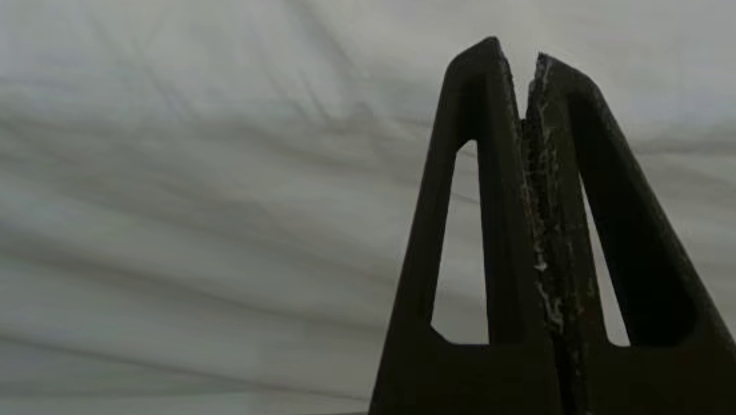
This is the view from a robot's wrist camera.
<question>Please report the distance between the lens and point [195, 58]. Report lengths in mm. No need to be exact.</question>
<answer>312</answer>
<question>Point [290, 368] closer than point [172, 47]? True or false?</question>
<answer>False</answer>
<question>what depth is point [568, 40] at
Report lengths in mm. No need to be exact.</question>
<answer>301</answer>
